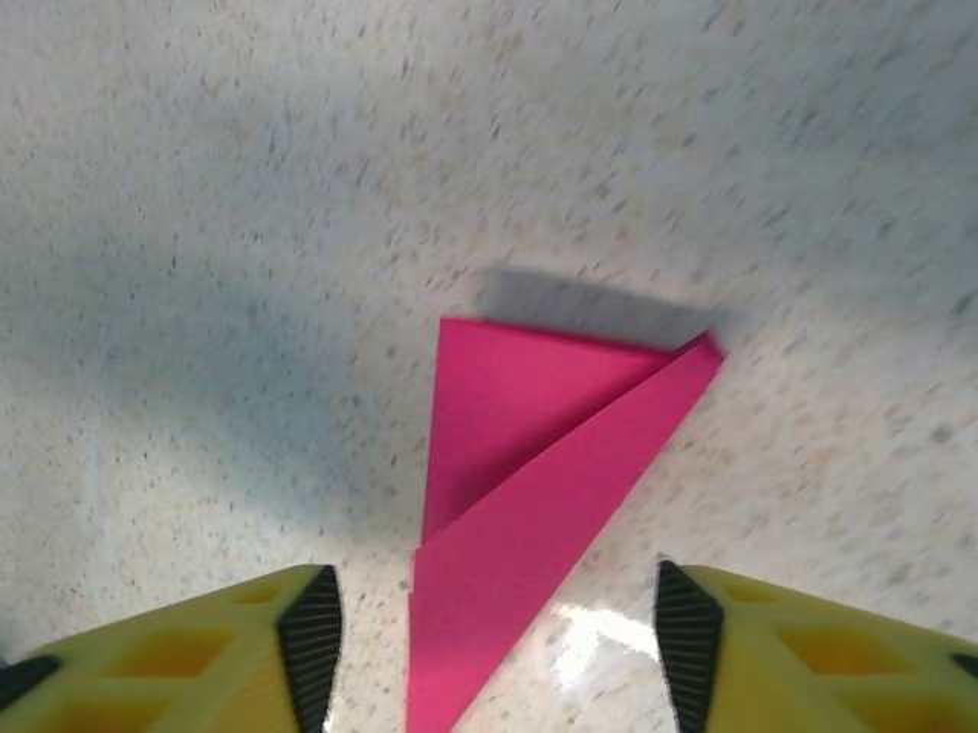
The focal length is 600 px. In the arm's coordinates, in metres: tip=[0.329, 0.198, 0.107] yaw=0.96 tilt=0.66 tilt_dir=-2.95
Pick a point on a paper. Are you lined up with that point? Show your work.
Paper: pixel (552, 420)
Going straight down, the gripper lands at: (659, 480)
Error right in the picture ≈ -0.031 m
Error up in the picture ≈ 0.018 m
Picture right, in the arm's axes = (cos(yaw), sin(yaw)) = (cos(0.96), sin(0.96)) = (0.574, 0.819)
Picture up, in the arm's axes = (-sin(yaw), cos(yaw)) = (-0.819, 0.574)
Move = error right × picture right + error up × picture up = -0.031 × (0.574, 0.819) + 0.018 × (-0.819, 0.574) = (-0.033, -0.015) m
Goal = tip + move = (0.329, 0.198) + (-0.033, -0.015) = (0.296, 0.183) m
Length of the move = √((-0.033)² + (-0.015)²) = 0.036 m
Lined up (within 0.02 m)? 0.036 ≥ 0.02, so no
